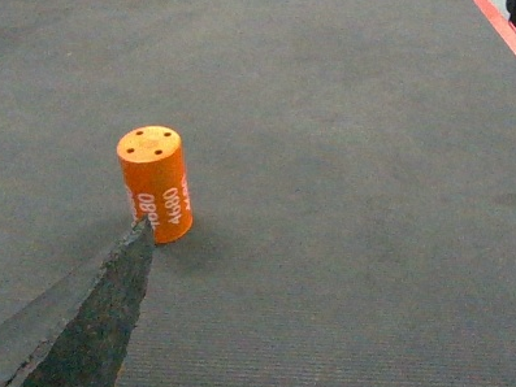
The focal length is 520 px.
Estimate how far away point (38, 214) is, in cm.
42.8
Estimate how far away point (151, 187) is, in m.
0.372
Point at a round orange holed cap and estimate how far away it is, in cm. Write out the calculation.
Position in the image: (148, 151)
Endpoints: (146, 126), (163, 242)
Apparent size = sqrt((163 - 146)**2 + (242 - 126)**2) = 117 px
Physical size ~ 9.0 cm
Depth = focal length * physical size / apparent size = 520 * 9.0 / 117 = 40.0 cm
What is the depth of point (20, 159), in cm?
49.6
